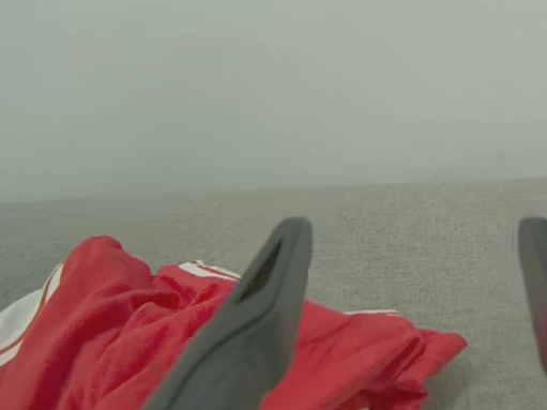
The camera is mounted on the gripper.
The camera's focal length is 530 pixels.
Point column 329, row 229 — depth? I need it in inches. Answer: approximately 14.5 inches
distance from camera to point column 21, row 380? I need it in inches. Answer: approximately 8.7 inches
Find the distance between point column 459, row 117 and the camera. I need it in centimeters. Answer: approximately 56.5 centimeters
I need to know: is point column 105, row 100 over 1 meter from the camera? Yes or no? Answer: no
